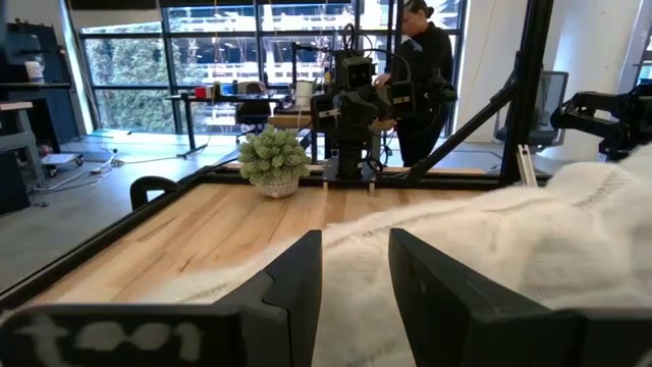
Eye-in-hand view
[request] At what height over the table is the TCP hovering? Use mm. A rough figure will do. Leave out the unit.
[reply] 215
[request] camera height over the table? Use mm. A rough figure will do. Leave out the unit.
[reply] 270
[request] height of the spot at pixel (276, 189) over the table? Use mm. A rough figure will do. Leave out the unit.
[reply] 21
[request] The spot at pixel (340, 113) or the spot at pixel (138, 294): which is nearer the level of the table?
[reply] spot at pixel (138, 294)
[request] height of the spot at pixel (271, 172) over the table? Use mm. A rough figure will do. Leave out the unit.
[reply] 66
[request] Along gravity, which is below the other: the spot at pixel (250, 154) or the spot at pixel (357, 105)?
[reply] spot at pixel (250, 154)
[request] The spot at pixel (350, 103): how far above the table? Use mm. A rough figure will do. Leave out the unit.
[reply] 208
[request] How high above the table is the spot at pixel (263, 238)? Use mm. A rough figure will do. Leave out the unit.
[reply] 0
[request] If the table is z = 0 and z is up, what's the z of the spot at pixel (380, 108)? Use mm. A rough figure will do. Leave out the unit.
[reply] 203
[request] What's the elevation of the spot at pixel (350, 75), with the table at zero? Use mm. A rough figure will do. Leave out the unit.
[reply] 253
